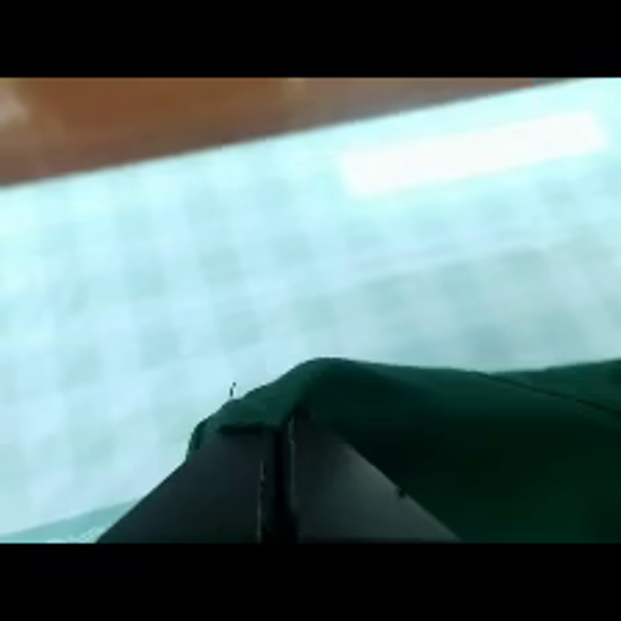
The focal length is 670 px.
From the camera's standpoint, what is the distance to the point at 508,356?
66.0cm

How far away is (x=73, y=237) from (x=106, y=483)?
0.27 metres

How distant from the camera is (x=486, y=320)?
2.226 feet

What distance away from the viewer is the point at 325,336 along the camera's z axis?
2.183 feet

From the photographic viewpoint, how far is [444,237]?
2.374 feet

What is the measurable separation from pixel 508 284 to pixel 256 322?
0.879ft

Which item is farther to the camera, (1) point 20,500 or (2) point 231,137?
(2) point 231,137

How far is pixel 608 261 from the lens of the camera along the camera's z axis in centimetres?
70.3

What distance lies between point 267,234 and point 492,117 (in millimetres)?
312

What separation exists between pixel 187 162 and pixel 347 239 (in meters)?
0.20

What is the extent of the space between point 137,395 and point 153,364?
34 millimetres

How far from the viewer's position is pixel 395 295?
0.69m

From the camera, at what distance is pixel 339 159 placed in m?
0.76

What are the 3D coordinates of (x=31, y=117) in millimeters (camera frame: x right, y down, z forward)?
(-296, -234, 766)

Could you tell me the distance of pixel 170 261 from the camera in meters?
0.69

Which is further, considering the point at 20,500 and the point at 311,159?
the point at 311,159

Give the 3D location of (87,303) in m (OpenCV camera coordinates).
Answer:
(-0.203, -0.018, 0.668)

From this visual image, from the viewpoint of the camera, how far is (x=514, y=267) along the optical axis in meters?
0.71

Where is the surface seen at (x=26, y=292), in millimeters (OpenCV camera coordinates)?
(-265, -29, 670)

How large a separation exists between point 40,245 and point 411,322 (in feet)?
1.29
